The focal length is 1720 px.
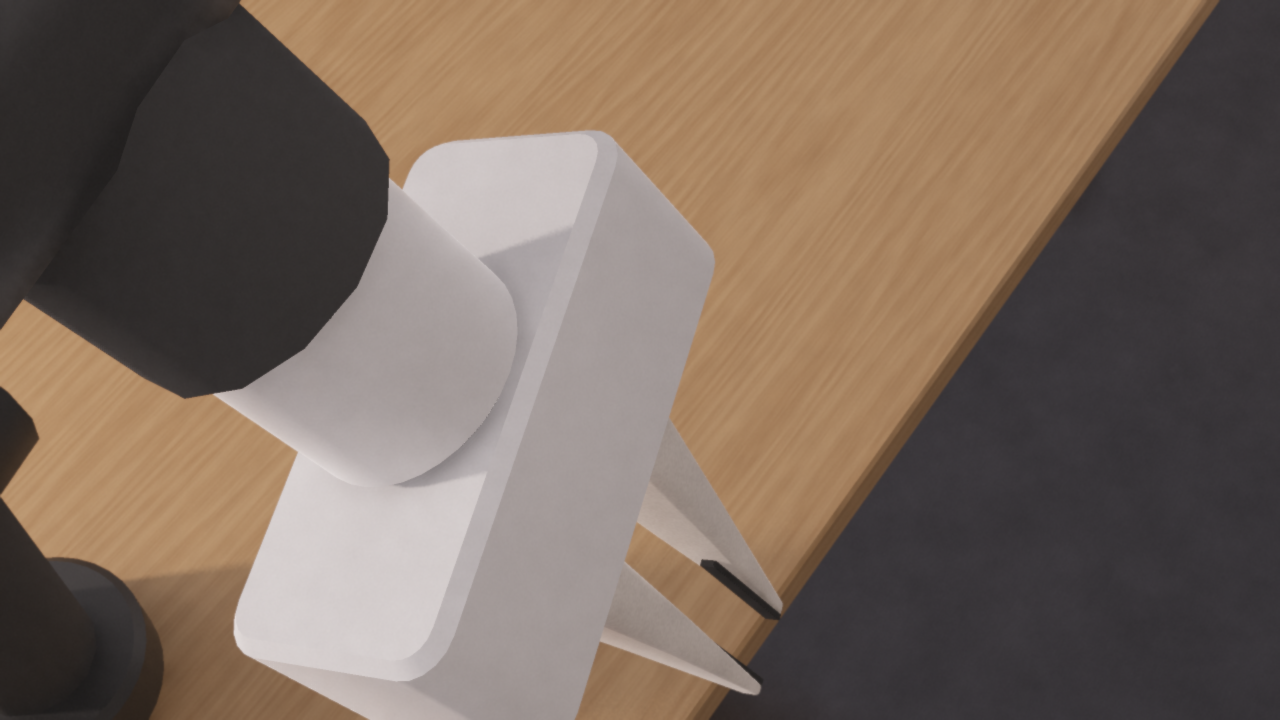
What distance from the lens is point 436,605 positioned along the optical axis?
28.9cm

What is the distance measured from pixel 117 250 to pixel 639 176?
0.383ft

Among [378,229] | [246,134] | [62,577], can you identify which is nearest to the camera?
[246,134]

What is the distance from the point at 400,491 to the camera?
0.31 metres

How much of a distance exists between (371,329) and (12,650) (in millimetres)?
453

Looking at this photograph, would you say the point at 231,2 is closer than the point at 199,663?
Yes

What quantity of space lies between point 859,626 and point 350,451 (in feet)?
4.48

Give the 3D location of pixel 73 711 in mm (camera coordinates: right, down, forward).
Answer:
(-233, 145, 708)

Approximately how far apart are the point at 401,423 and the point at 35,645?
17.47 inches

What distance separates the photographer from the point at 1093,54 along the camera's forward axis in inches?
36.54

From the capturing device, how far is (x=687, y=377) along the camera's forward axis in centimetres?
82.6

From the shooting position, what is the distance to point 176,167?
0.24m

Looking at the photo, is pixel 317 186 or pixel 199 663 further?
pixel 199 663

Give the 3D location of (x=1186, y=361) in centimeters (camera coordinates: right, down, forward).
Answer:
(56.0, 0.2, 175.9)

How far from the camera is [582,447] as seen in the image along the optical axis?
316 millimetres

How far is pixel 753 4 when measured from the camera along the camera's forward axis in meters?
0.96

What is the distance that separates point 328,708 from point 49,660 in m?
0.12

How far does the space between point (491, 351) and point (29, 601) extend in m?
0.43

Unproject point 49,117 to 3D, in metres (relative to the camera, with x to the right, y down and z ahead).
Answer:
(-0.073, -0.030, 0.212)

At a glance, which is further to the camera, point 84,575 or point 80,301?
point 84,575

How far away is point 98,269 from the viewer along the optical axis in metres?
0.24

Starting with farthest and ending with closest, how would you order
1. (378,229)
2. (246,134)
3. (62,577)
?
(62,577) > (378,229) > (246,134)

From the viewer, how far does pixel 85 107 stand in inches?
8.56
